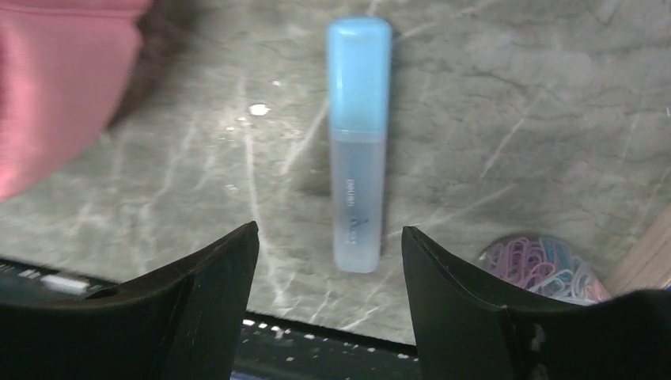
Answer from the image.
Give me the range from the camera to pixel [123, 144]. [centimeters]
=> 17.8 centimeters
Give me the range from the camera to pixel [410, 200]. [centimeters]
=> 16.7 centimeters
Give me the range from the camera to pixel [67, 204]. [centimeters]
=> 20.4 centimeters
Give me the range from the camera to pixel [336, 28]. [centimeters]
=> 12.3 centimeters
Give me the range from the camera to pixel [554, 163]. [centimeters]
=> 14.8 centimeters
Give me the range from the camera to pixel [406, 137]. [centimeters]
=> 15.3 centimeters
